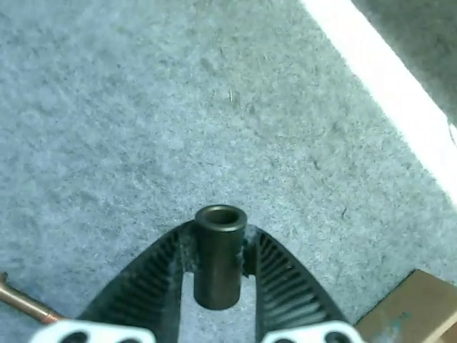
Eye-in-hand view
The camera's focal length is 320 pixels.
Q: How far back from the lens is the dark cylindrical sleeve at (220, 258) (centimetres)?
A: 11.4
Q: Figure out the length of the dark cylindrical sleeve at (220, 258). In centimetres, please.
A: 3.9
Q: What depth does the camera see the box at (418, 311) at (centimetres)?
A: 21.2
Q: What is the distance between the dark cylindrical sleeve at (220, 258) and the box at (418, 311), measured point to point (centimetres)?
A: 17.0
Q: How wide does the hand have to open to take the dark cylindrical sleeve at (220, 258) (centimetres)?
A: 1.8
